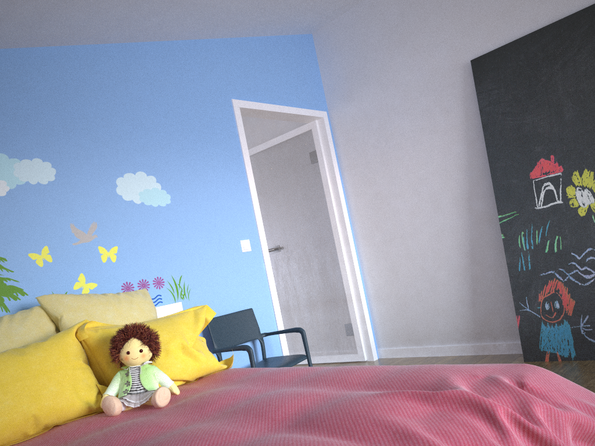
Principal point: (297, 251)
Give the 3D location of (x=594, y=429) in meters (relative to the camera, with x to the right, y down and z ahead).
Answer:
(0.74, 0.44, 1.28)

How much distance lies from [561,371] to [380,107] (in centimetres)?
229

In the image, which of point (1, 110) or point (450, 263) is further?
point (450, 263)

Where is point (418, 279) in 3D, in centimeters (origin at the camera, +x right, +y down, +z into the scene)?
(93, 21, 398)

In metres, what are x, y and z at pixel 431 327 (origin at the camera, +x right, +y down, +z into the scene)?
(1.03, 0.58, 3.94)

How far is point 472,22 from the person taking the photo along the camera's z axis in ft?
11.4

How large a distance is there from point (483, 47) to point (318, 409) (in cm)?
297

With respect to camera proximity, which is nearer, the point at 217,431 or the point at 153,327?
the point at 217,431

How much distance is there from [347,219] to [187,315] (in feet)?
7.25

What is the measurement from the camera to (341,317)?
4.39 metres

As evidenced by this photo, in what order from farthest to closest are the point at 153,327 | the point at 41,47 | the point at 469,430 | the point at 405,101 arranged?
the point at 405,101
the point at 41,47
the point at 153,327
the point at 469,430

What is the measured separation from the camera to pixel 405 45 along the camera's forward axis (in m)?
3.83

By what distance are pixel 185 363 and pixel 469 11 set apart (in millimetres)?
2967

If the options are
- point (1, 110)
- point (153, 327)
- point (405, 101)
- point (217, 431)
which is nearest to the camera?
point (217, 431)

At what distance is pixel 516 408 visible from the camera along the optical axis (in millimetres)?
1258

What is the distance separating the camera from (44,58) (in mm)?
2729

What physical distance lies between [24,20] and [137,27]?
688 mm

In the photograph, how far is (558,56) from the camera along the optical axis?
3088 mm

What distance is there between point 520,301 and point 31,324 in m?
2.76

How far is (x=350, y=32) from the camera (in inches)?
164

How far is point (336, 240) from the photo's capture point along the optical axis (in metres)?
4.34

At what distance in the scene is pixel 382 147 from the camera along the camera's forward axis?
407 centimetres

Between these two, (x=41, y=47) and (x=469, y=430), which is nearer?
(x=469, y=430)
